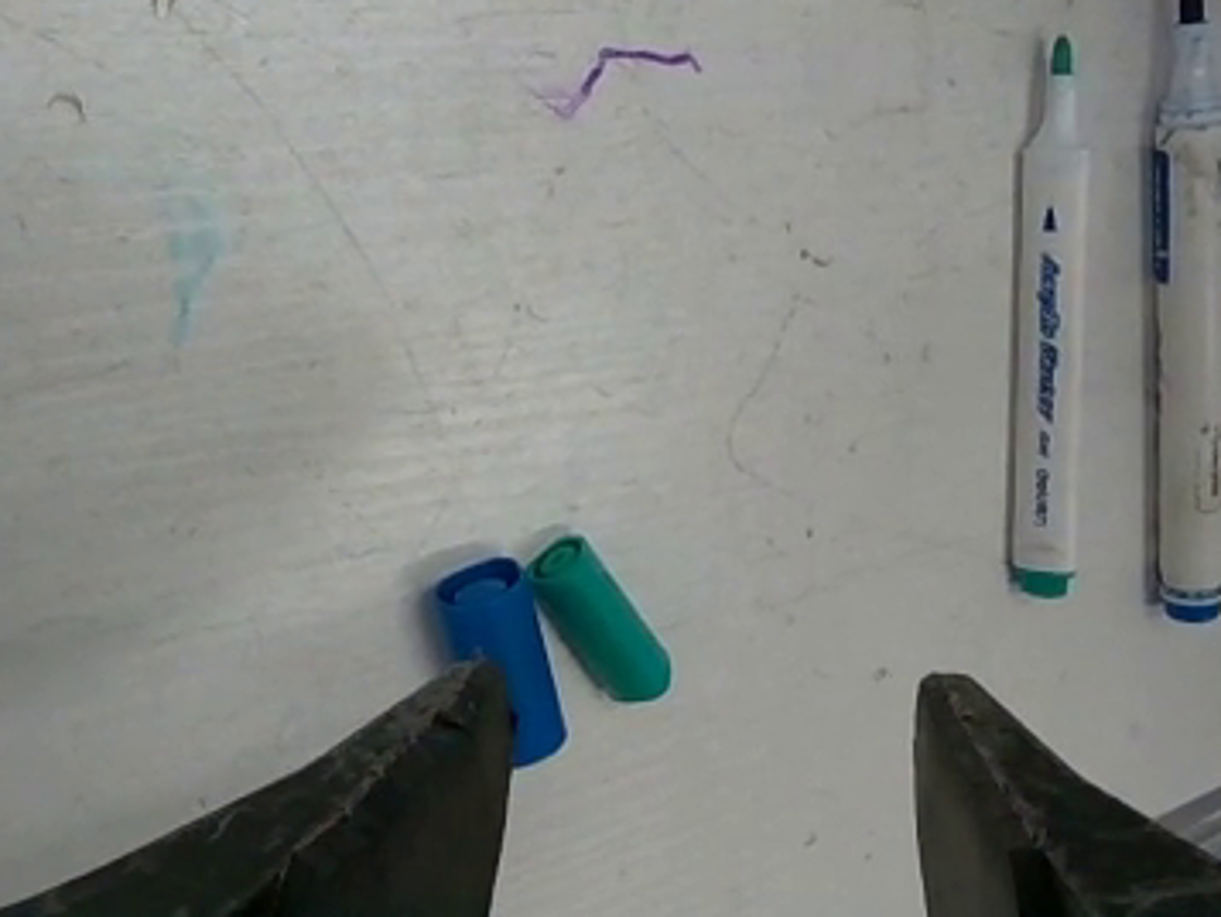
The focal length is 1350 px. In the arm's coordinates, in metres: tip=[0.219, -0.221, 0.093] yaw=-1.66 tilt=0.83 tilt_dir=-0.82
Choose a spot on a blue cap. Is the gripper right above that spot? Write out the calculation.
Blue cap: pixel (487, 603)
Spot straight below the gripper: (423, 533)
Error right in the image: about 0.004 m
Error up in the image: about -0.010 m
Image right, in the arm's axes = (cos(yaw), sin(yaw)) = (cos(-1.66), sin(-1.66)) = (-0.089, -0.996)
Image up, in the arm's axes = (-sin(yaw), cos(yaw)) = (0.996, -0.089)
Move = error right * image right + error up * image up = 0.004 * (-0.089, -0.996) + (-0.010) * (0.996, -0.089) = (-0.010, -0.003) m
Target = tip + move = (0.219, -0.221) + (-0.010, -0.003) = (0.209, -0.224) m
Length of the move = sqrt((-0.010)^2 + (-0.003)^2) = 0.010 m
Lined up (within 0.02 m)? 0.010 < 0.02, so yes
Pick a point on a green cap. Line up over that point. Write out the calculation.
Green cap: pixel (600, 624)
Spot straight below the gripper: (423, 533)
Error right in the image: about 0.025 m
Error up in the image: about -0.018 m
Image right, in the arm's axes = (cos(yaw), sin(yaw)) = (cos(-1.66), sin(-1.66)) = (-0.089, -0.996)
Image up, in the arm's axes = (-sin(yaw), cos(yaw)) = (0.996, -0.089)
Move = error right * image right + error up * image up = 0.025 * (-0.089, -0.996) + (-0.018) * (0.996, -0.089) = (-0.020, -0.023) m
Target = tip + move = (0.219, -0.221) + (-0.020, -0.023) = (0.199, -0.244) m
Length of the move = sqrt((-0.020)^2 + (-0.023)^2) = 0.030 m
Already lined up (within 0.02 m)? 0.030 >= 0.02, so no
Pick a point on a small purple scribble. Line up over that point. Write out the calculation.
Small purple scribble: pixel (562, 107)
Spot straight below the gripper: (423, 533)
Error right in the image: about 0.025 m
Error up in the image: about 0.064 m
Image right, in the arm's axes = (cos(yaw), sin(yaw)) = (cos(-1.66), sin(-1.66)) = (-0.089, -0.996)
Image up, in the arm's axes = (-sin(yaw), cos(yaw)) = (0.996, -0.089)
Move = error right * image right + error up * image up = 0.025 * (-0.089, -0.996) + 0.064 * (0.996, -0.089) = (0.062, -0.031) m
Target = tip + move = (0.219, -0.221) + (0.062, -0.031) = (0.281, -0.252) m
Length of the move = sqrt(0.062^2 + (-0.031)^2) = 0.069 m
Already lined up (within 0.02 m)? 0.069 >= 0.02, so no
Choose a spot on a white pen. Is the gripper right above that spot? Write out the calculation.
White pen: pixel (1195, 118)
Spot straight below the gripper: (423, 533)
Error right in the image: about 0.159 m
Error up in the image: about 0.062 m
Image right, in the arm's axes = (cos(yaw), sin(yaw)) = (cos(-1.66), sin(-1.66)) = (-0.089, -0.996)
Image up, in the arm's axes = (-sin(yaw), cos(yaw)) = (0.996, -0.089)
Move = error right * image right + error up * image up = 0.159 * (-0.089, -0.996) + 0.062 * (0.996, -0.089) = (0.048, -0.164) m
Target = tip + move = (0.219, -0.221) + (0.048, -0.164) = (0.267, -0.385) m
Length of the move = sqrt(0.048^2 + (-0.164)^2) = 0.171 m
Lined up (within 0.02 m)? 0.171 >= 0.02, so no
